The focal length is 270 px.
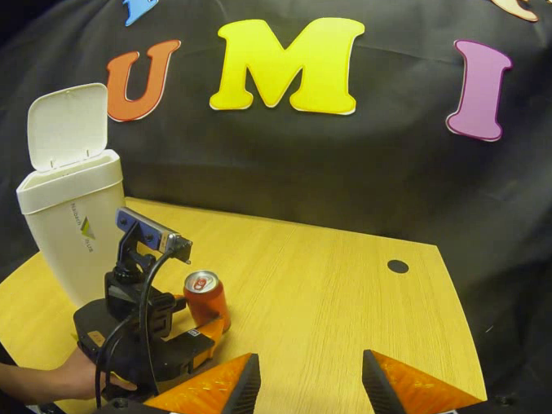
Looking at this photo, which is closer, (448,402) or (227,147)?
(448,402)

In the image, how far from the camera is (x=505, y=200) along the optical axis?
19.46 inches

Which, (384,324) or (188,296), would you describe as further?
(384,324)

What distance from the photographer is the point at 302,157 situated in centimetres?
62.4

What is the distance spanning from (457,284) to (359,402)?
60.2cm

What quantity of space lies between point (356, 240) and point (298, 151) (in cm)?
30.5

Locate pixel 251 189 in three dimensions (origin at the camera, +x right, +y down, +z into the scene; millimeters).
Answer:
(-67, -54, 705)

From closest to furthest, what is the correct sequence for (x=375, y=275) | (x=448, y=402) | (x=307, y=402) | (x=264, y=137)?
(x=448, y=402), (x=307, y=402), (x=375, y=275), (x=264, y=137)

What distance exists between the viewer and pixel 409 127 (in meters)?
0.514

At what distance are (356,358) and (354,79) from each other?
628 mm

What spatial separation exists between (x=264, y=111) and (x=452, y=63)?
47.3 centimetres

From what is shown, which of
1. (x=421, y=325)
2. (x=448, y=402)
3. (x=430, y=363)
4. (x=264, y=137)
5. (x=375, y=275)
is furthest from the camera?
(x=264, y=137)

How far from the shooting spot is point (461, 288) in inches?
25.07

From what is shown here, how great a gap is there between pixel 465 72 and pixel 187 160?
768 mm

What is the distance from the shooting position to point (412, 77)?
0.464m

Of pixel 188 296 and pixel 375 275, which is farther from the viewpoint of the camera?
pixel 375 275

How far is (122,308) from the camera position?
0.688 ft

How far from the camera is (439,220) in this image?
58.7 cm

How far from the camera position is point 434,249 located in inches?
24.75

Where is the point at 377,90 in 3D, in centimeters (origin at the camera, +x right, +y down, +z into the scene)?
(21.4, -30.8, 50.3)

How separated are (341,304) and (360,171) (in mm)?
351

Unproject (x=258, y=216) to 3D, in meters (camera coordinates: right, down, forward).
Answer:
(-0.052, 0.030, 0.747)

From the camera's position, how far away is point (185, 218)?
0.761m
